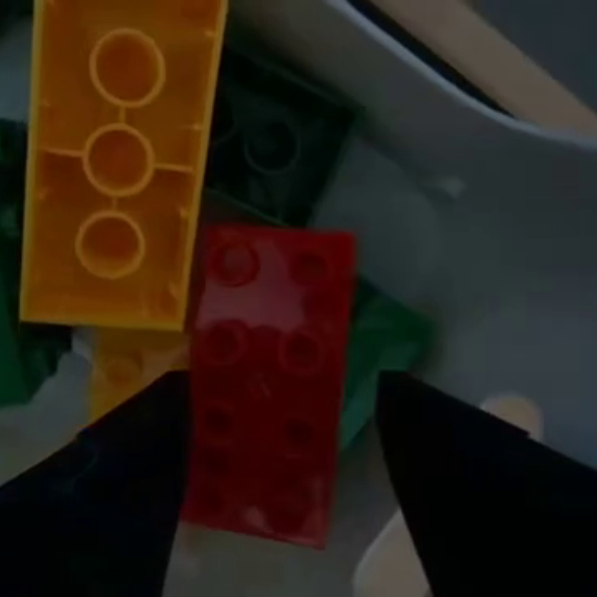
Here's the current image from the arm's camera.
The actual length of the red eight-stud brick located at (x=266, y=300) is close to six centimetres.
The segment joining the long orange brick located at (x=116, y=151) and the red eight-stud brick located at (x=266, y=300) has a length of four centimetres.
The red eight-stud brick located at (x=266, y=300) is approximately three centimetres in width.
